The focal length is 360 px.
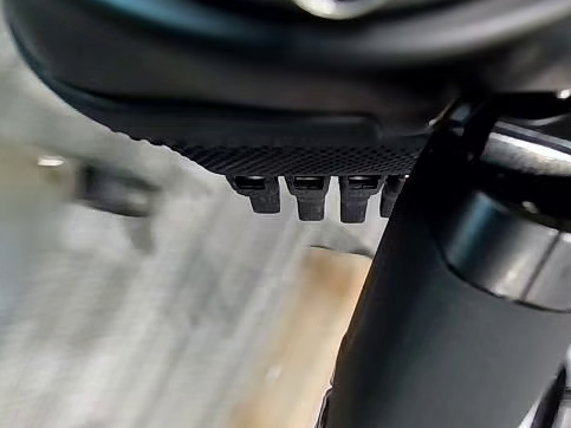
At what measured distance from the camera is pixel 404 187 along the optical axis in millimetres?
75

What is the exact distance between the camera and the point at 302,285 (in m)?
0.72

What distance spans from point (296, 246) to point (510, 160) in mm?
659

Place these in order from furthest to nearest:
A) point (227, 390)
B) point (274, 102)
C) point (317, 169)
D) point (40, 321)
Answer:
point (227, 390) > point (40, 321) > point (317, 169) > point (274, 102)

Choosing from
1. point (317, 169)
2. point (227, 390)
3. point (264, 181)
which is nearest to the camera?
point (317, 169)

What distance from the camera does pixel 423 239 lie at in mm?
66

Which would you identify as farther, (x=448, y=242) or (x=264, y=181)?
(x=264, y=181)

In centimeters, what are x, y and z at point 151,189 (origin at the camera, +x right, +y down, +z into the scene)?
(-20.3, -3.5, 59.5)

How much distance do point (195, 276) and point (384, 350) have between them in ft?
1.92

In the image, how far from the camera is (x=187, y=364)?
62.9 centimetres

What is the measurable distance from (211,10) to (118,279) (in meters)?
0.60

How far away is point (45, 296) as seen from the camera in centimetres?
53.6

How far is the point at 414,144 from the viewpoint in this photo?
78mm

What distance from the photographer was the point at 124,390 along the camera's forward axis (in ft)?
1.93

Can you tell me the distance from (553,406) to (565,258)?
2.012ft

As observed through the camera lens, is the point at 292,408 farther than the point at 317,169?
Yes

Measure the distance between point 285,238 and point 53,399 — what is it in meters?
0.42

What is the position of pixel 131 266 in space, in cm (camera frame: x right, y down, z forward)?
(-23.3, 8.3, 58.6)

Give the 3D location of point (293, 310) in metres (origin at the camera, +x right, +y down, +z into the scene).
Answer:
(0.016, 0.190, 0.696)

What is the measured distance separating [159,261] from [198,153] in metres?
0.55

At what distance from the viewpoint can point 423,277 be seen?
2.61 inches

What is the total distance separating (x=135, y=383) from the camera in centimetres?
59.5

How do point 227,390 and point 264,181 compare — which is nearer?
point 264,181
